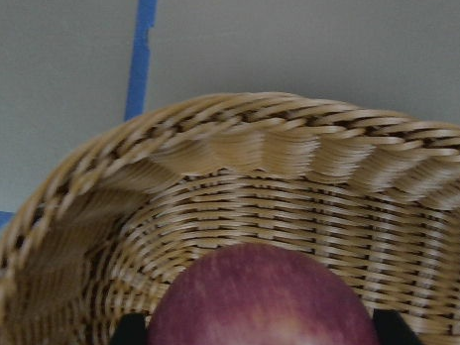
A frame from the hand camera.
Operator: How should I move, left or right, to get my gripper in line with the basket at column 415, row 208? Reply in plain English.
Robot: For the basket, it's right.
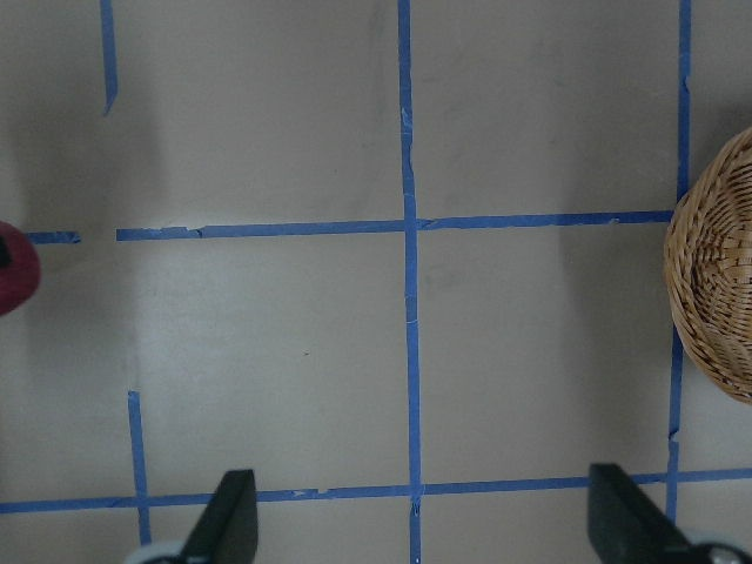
Operator: How should I move, left or right, to get my gripper in line with the basket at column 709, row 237? Reply in plain English.
Robot: For the basket, it's right.
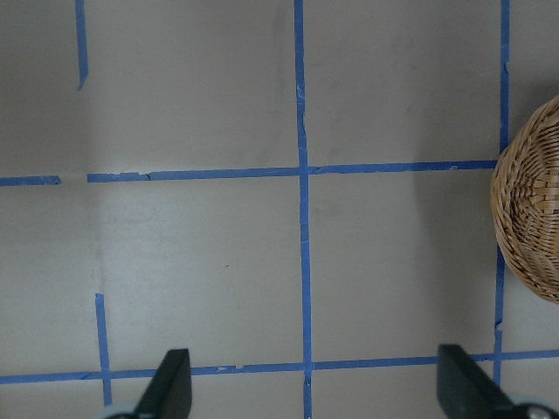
Operator: How should I move, left or right, to get my gripper in line with the basket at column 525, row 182? Reply in plain English.
Robot: For the basket, it's right.
